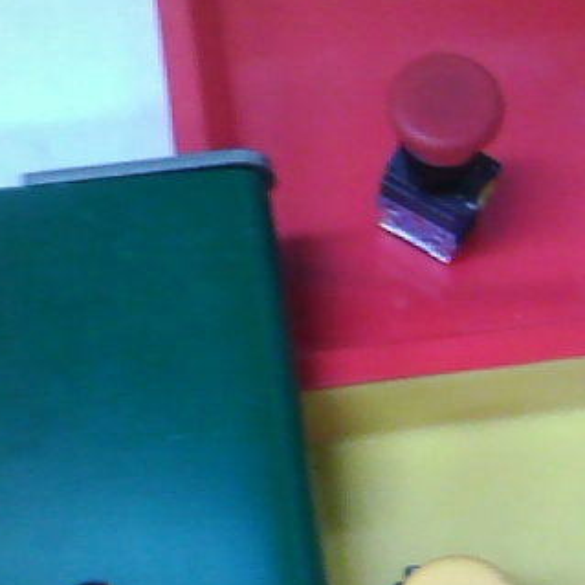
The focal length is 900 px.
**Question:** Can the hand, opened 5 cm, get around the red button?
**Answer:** yes

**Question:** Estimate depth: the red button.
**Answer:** 29.5 cm

